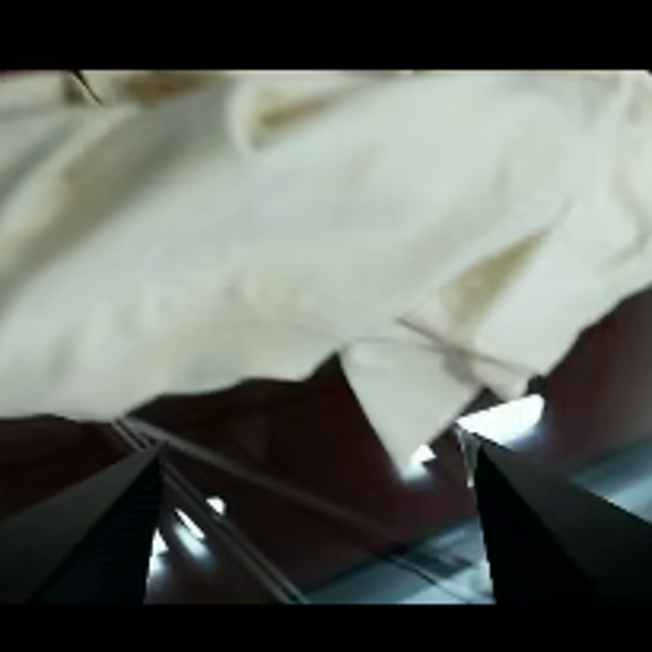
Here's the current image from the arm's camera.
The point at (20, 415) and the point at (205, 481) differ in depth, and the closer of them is the point at (20, 415).
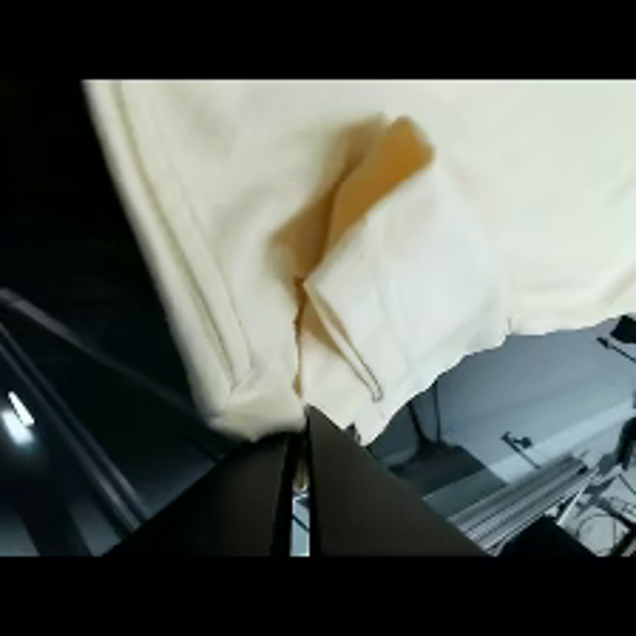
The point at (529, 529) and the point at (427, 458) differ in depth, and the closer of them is the point at (427, 458).
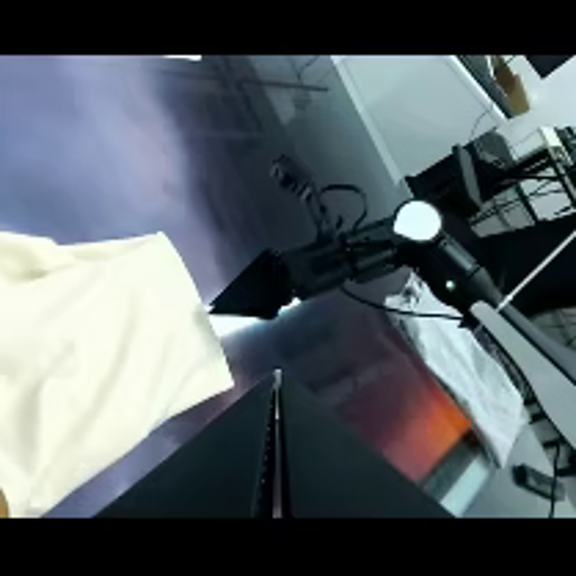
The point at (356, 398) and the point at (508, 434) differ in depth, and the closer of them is the point at (356, 398).
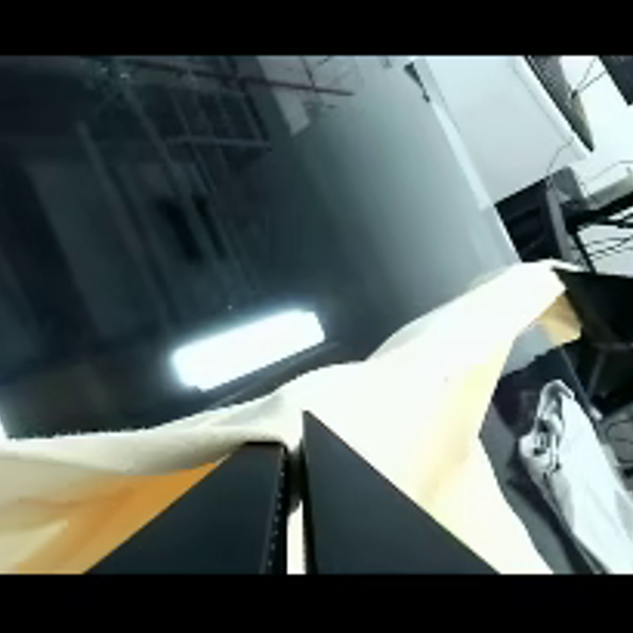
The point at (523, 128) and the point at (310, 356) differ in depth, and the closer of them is the point at (310, 356).
